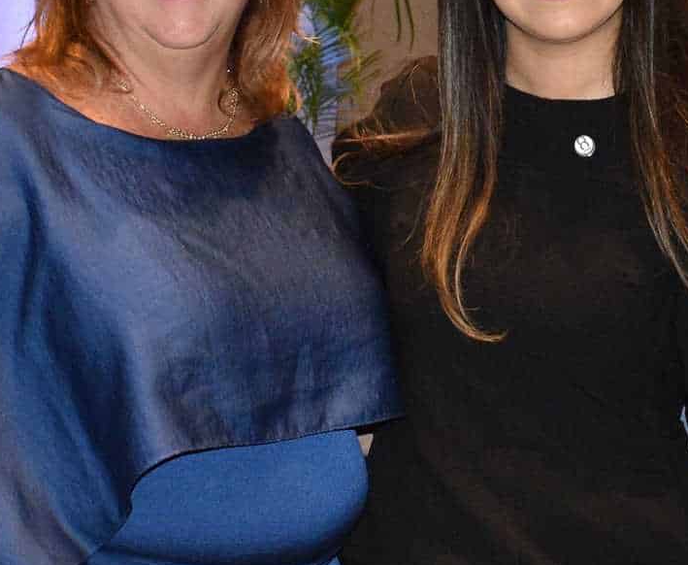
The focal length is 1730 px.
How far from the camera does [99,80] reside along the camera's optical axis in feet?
6.20

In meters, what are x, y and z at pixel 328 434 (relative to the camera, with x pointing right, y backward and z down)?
(-0.02, -1.86, 0.16)

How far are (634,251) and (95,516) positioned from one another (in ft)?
2.02

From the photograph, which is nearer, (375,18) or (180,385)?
(180,385)

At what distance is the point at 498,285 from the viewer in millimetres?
1832

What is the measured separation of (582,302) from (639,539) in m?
0.26

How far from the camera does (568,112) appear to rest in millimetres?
1910

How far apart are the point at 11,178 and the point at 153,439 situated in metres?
0.29

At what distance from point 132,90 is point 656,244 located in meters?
0.59

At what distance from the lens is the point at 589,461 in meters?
1.81

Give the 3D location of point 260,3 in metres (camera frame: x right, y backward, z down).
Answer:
(-0.09, -2.04, -0.32)

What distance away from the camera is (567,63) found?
192 cm

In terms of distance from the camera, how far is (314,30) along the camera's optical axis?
7.08 m

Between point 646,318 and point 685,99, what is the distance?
256 millimetres

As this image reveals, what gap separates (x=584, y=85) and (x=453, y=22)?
17 centimetres

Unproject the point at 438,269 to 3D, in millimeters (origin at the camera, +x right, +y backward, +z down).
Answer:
(100, -1840, -14)

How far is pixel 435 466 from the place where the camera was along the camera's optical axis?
186 centimetres

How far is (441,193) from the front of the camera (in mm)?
1886

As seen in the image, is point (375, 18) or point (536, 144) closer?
point (536, 144)

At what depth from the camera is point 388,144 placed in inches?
78.9
